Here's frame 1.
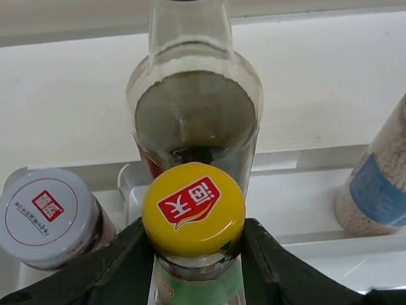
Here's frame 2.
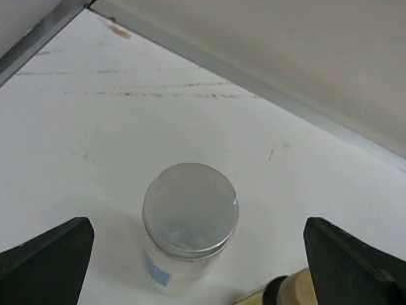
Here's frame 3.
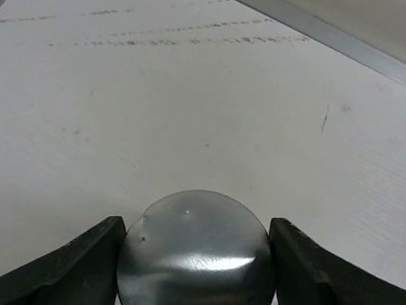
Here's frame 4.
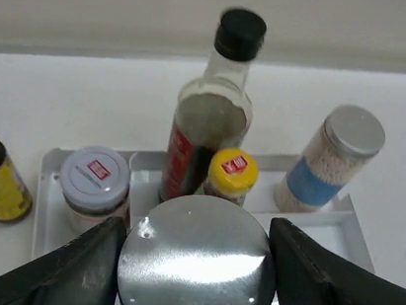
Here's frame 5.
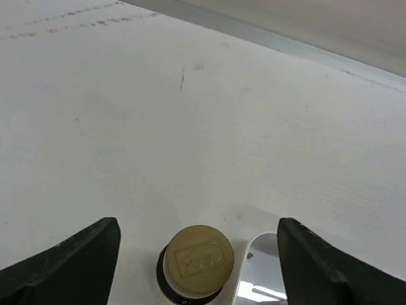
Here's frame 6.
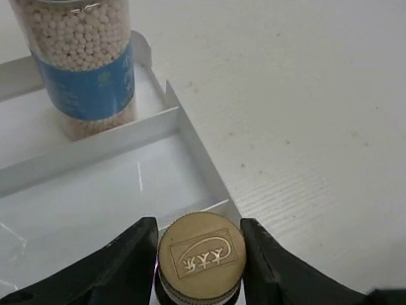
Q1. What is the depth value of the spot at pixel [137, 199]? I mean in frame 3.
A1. 11.5 in.

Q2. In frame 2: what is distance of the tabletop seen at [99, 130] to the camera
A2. 16.4 in.

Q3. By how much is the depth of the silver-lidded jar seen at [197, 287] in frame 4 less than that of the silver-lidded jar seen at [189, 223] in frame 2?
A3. 3.7 in.

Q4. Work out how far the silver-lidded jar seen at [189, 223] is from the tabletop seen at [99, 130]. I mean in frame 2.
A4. 9.0 in.

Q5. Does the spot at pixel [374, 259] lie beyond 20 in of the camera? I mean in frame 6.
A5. No.

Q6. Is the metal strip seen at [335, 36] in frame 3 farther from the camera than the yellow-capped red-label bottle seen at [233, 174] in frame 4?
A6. Yes.

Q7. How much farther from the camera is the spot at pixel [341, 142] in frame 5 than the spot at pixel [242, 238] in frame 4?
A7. 8.5 in.

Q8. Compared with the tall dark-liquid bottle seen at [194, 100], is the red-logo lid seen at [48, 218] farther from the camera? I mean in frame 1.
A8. Yes.

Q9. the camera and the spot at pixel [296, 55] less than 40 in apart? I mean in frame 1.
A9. Yes.

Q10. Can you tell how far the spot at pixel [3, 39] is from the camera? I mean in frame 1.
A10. 18.1 in.

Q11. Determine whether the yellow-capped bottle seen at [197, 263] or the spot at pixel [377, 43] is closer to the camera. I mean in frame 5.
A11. The yellow-capped bottle seen at [197, 263].

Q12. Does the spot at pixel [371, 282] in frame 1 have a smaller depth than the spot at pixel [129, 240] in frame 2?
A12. Yes.

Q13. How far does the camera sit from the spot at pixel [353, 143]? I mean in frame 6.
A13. 12.9 in.

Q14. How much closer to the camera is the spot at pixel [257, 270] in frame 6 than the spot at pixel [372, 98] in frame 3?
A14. 9.1 in.

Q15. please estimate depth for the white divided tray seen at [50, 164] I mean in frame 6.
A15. 10.7 in.

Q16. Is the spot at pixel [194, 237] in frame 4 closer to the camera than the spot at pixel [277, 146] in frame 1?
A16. Yes.

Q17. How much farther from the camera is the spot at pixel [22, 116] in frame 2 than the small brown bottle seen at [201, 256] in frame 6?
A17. 11.5 in.

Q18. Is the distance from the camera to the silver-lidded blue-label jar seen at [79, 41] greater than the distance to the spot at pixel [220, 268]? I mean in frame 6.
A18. Yes.

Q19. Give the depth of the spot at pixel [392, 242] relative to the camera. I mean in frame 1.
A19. 11.6 in.

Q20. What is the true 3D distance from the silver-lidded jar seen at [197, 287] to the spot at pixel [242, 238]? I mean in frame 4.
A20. 1.0 in.

